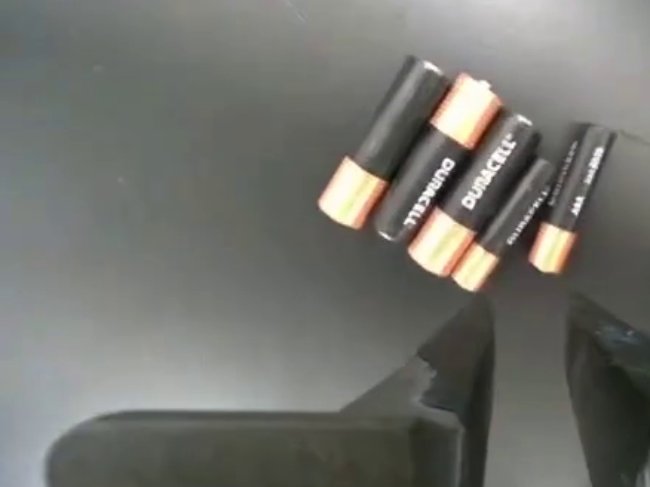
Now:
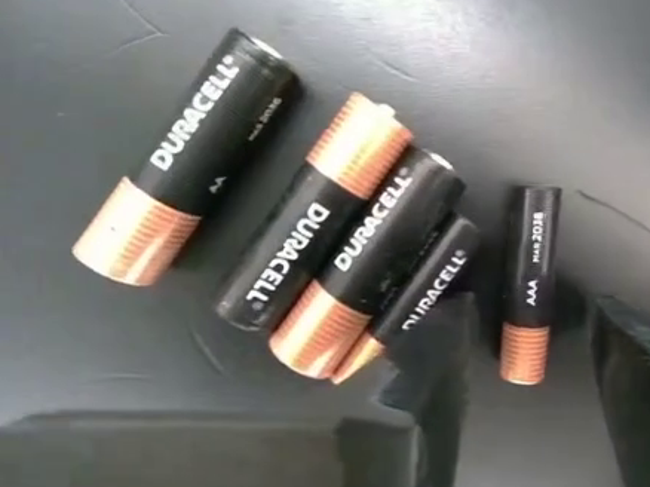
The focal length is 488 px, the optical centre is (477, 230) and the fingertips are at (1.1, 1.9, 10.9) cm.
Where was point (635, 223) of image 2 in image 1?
out of view
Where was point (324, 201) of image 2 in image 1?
[450, 155]
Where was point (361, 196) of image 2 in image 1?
[469, 148]
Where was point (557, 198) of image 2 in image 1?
[611, 138]
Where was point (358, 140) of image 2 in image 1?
[466, 108]
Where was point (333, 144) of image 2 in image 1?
[448, 111]
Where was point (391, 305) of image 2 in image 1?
[489, 224]
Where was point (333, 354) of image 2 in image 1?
[451, 258]
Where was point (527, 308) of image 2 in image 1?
[569, 215]
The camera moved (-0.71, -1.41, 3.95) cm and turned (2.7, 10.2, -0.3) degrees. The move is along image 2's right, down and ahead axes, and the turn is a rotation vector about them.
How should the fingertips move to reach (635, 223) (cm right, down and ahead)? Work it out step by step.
Same point in image 1: out of view, so can't triangulate
Estimated depth ≈ 12.3 cm
Right of the camera = (x - centre x) · depth / focal length = (635 - 477) · 12.3 / 488 = 4.0 cm
Down from the camera = (y - centre y) · depth / focal length = (223 - 230) · 12.3 / 488 = -0.2 cm
Offset = (right, down, depth) - fingertips = (4.0, -0.2, 12.3) - (1.1, 1.9, 10.9) = (2.9, -2.1, 1.4) cm
Is that point where the fingertips would close? no
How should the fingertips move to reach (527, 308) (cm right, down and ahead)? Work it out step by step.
Same point in image 1: (569, 215)
Lens distortion: small
Without the rotation = (569, 215) rotated by (-2.7, -10.2, 0.3) degrees = (481, 238)
Parallax in y = 238 - 308 = -70 px
Pixels from centre = 238 - 230 = 8 px
Depth = (focal length · move down - pixels from centre · move ahead) / parallax = (488 · (-1.41) - 8 · 3.95) / (-70) = (-688.08 - 31.6) / (-70) = -719.68 / (-70) = 10.3 cm
Right of the camera = (x - centre x) · depth / focal length = (527 - 477) · 10.3 / 488 = 1.1 cm
Down from the camera = (y - centre y) · depth / focal length = (308 - 230) · 10.3 / 488 = 1.6 cm
Offset = (right, down, depth) - fingertips = (1.1, 1.6, 10.3) - (1.1, 1.9, 10.9) = (0.0, -0.3, -0.6) cm
Is that point where the fingertips would close? yes
